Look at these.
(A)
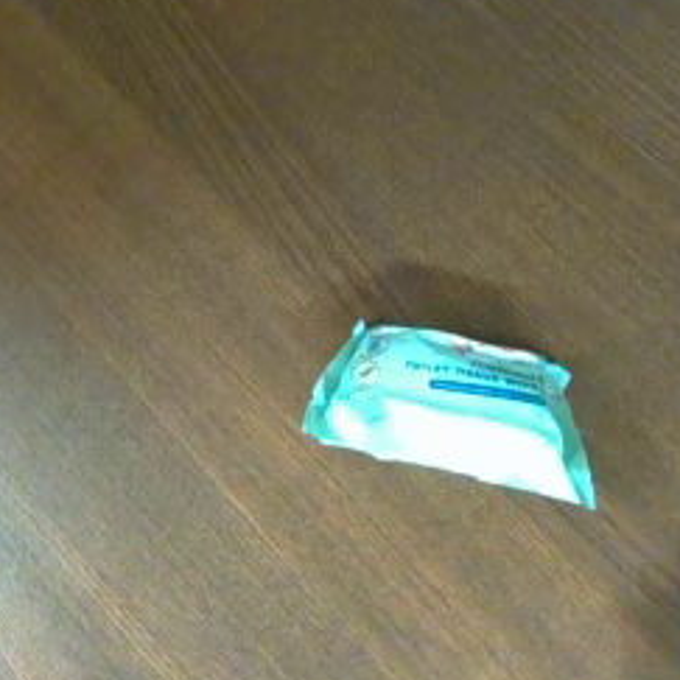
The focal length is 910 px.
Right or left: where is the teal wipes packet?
right
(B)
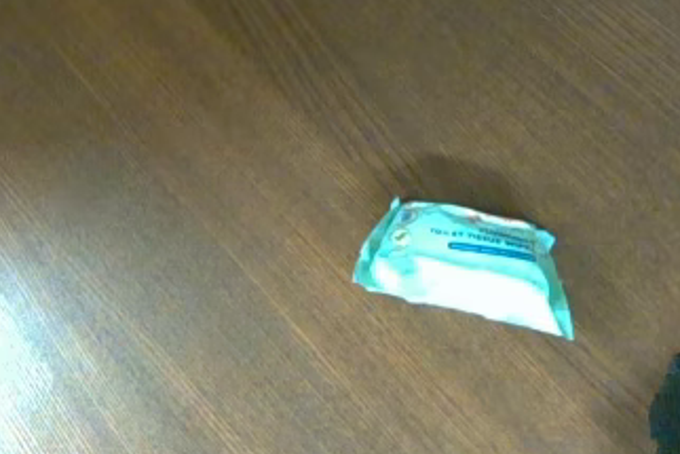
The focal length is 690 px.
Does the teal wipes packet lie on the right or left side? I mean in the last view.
right
